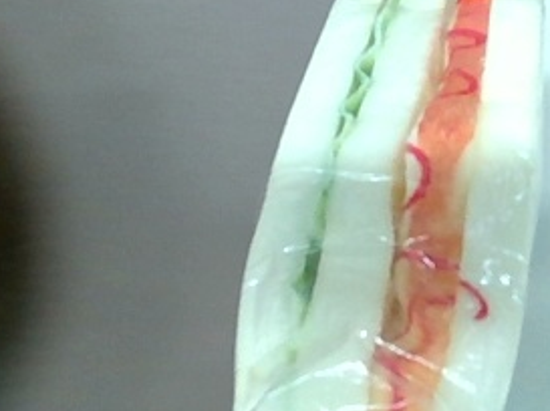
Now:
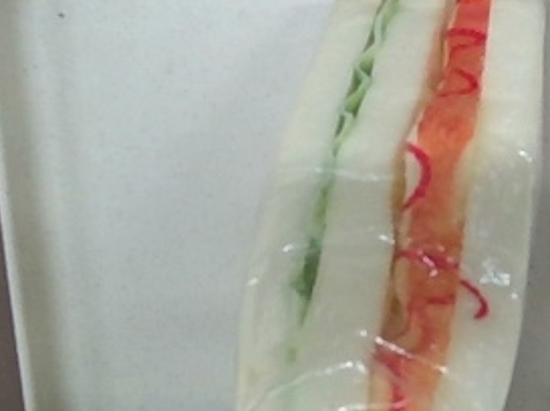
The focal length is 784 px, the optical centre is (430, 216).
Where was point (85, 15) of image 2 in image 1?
hidden
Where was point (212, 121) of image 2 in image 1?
[546, 98]
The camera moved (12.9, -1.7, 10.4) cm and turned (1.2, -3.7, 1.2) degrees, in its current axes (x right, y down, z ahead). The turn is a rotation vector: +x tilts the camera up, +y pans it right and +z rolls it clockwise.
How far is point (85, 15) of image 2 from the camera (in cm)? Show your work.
Match in image 1: hidden, so can't triangulate
Depth by eye ≈ 21.8 cm
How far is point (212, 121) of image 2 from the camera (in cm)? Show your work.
Match in image 1: (546, 98)
Lens distortion: small
With the camera's turn undone = (546, 98) rotated by (-1.2, 3.7, -1.2) degrees = (596, 111)
Shift in x = 596 - 212 = 384 px
Pixels from centre = 596 - 430 = 166 px
Depth = (focal length · move right - pixels from centre · move ahead) / shift = (784 · 12.9 - 166 · 10.4) / 384 = (10113.6 - 1726.4) / 384 = 8387.2 / 384 = 21.8 cm
